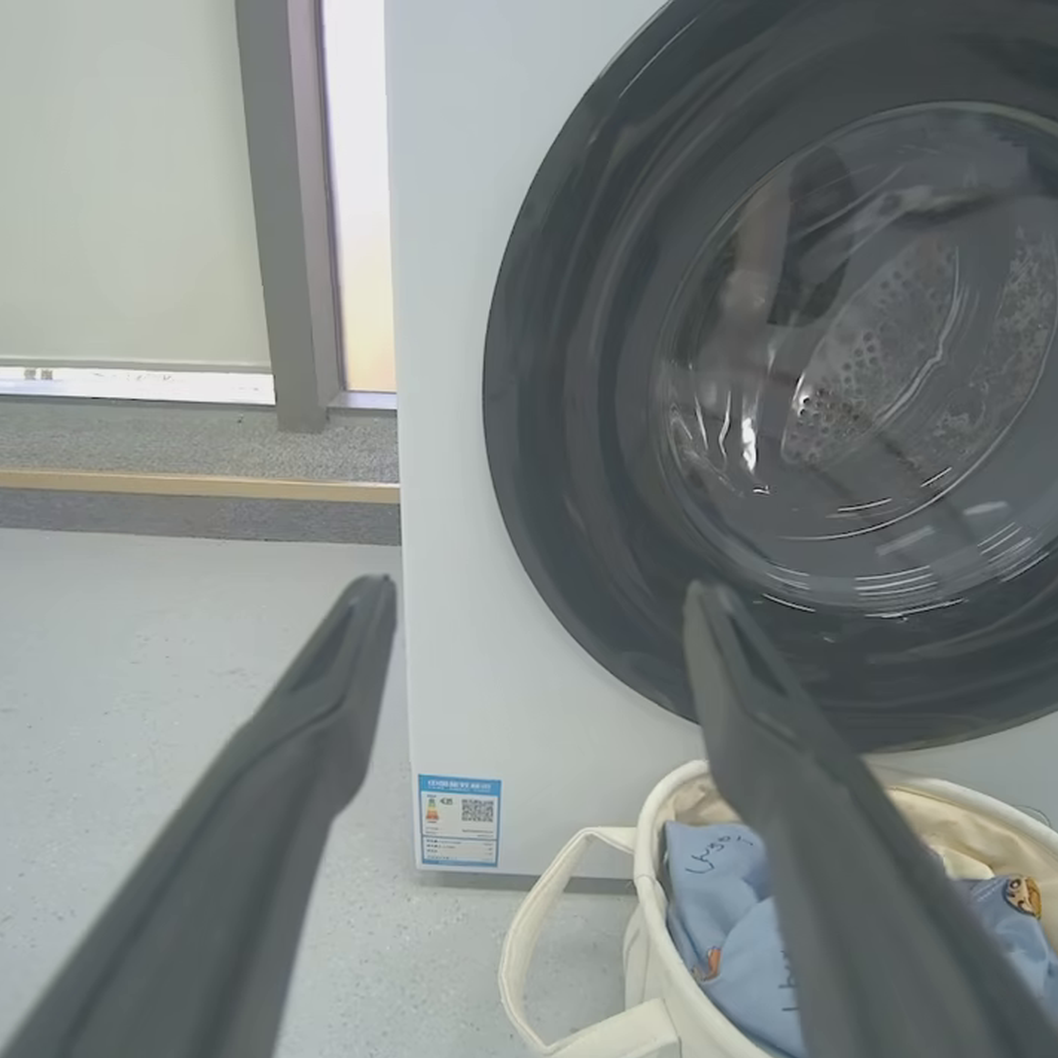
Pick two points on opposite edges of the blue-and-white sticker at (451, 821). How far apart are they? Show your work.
Real span ≈ 6.6 cm
Edge pixels: (420, 820), (499, 823)
Span in pixels = √((499 − 420)² + (823 − 820)²) = 79 px
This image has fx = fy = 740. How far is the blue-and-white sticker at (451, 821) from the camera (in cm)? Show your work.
Depth = focal length × real span ÷ span in pixels = 740 × 6.6 ÷ 79 = 61.8 cm
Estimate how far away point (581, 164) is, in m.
0.357
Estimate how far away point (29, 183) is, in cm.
123.0
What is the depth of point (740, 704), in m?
0.080
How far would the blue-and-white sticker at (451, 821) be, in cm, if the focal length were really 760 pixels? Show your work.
Depth = focal length × real span ÷ span in pixels = 760 × 6.6 ÷ 79 = 63.5 cm
